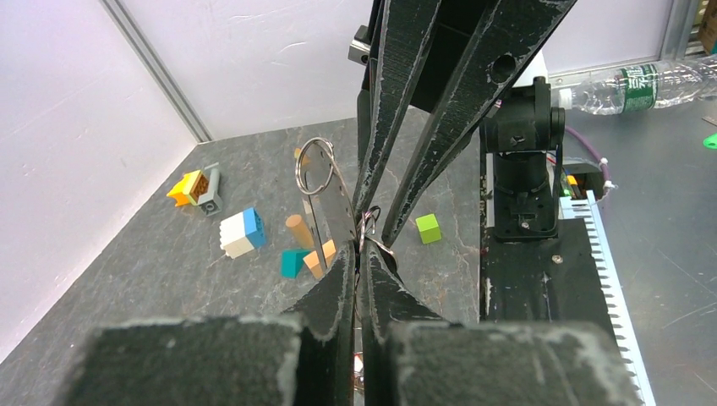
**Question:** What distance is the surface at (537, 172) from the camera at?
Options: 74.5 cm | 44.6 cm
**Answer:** 44.6 cm

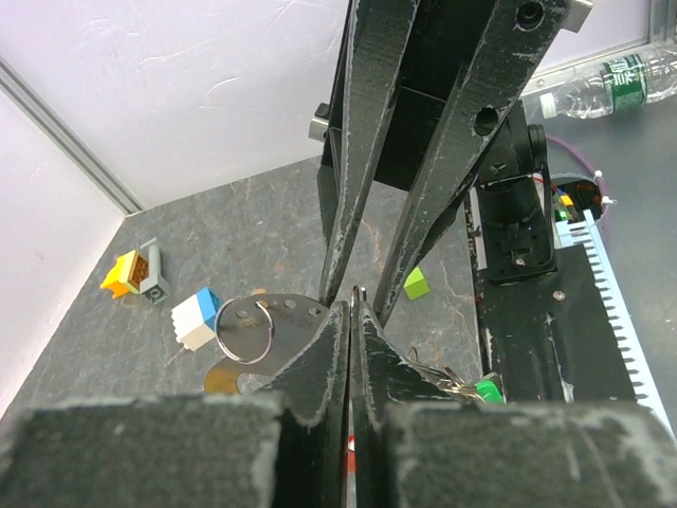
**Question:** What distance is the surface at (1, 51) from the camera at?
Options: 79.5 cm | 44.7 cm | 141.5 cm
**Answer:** 79.5 cm

